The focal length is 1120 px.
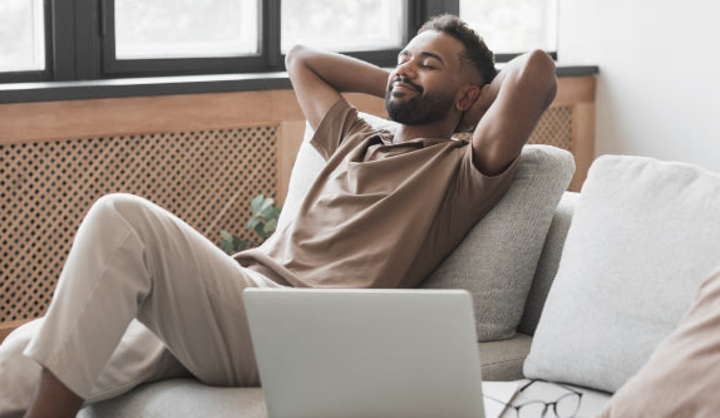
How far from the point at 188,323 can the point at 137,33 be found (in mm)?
2124

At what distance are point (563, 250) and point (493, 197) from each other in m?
0.22

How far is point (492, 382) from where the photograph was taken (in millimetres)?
1990

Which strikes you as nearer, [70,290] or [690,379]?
[690,379]

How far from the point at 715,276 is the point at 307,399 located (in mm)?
650

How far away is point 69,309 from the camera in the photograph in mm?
1853

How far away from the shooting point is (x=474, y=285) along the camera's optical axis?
219cm

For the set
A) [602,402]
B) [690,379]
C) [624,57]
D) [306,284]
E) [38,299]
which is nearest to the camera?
[690,379]

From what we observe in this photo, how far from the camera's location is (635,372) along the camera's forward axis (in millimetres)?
1830

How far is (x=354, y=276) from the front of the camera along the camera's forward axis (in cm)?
220

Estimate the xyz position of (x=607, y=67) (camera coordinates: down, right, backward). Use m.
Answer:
(-0.61, 1.06, -4.78)

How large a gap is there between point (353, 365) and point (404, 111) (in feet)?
2.92

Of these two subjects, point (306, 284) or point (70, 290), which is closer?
point (70, 290)

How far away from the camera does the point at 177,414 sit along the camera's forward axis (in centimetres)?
192

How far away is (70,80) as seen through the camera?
3.67 metres

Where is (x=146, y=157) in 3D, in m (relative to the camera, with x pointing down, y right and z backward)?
(-0.17, -0.69, -3.61)

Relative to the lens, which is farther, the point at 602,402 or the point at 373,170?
the point at 373,170

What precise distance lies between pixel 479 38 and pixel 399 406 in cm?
110

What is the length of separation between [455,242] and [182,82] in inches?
64.8

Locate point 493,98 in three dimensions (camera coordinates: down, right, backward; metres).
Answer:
(-0.24, 0.29, -2.45)

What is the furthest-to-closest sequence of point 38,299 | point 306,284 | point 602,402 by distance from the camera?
point 38,299
point 306,284
point 602,402

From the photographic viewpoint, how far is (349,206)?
2.34 metres

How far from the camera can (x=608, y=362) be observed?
6.11ft
